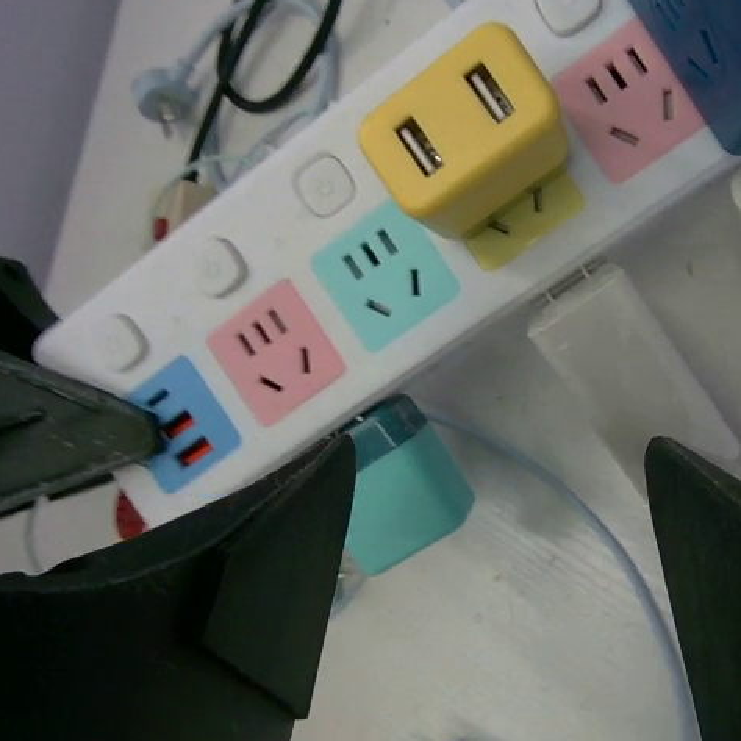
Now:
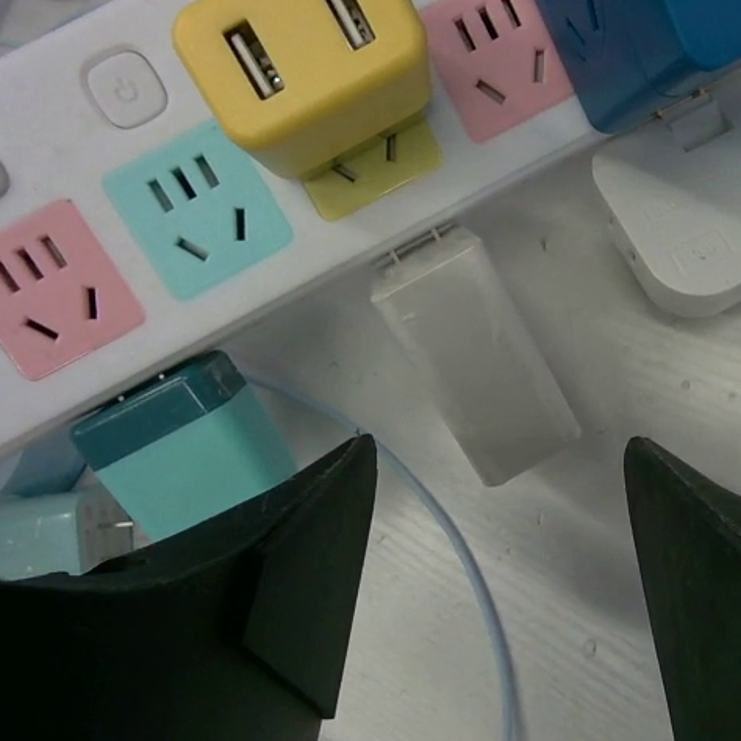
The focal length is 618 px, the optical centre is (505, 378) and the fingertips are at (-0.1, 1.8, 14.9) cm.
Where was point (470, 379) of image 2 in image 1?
[623, 401]
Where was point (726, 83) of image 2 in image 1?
out of view
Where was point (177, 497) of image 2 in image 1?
[377, 522]
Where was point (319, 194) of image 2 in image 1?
[479, 249]
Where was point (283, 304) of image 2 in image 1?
[454, 348]
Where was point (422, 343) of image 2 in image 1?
[577, 370]
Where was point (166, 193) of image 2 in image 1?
[357, 264]
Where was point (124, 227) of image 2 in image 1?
[326, 296]
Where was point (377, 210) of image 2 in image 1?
[530, 256]
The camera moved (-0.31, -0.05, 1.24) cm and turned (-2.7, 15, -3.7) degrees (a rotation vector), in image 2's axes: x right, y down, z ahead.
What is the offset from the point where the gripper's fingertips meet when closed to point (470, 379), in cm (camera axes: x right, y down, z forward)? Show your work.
Match in image 1: (623, 401)
Lens distortion: small, but the parallax is too slight for a reliable depth
Depth ≈ 15.0 cm
Right of the camera = (x - centre x) × depth / focal length = (470 - 505) × 15.0 / 618 = -0.8 cm
Down from the camera = (y - centre y) × depth / focal length = (379 - 378) × 15.0 / 618 = 0.0 cm
From the fingertips = (right, down, depth) - fingertips = (-0.8, 0.0, 15.0) - (-0.1, 1.8, 14.9) = (-0.7, -1.8, 0.1) cm
Is that point where the fingertips would close? maybe
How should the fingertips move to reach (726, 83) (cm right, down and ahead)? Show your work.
Match in image 1: out of view, so can't triangulate
Depth ≈ 16.0 cm
Right of the camera = (x - centre x) × depth / focal length = (726 - 505) × 16.0 / 618 = 5.7 cm
Down from the camera = (y - centre y) × depth / focal length = (83 - 378) × 16.0 / 618 = -7.6 cm
From the fingertips = (right, down, depth) - fingertips = (5.7, -7.6, 16.0) - (-0.1, 1.8, 14.9) = (5.8, -9.4, 1.1) cm
Is that point where the fingertips would close? no
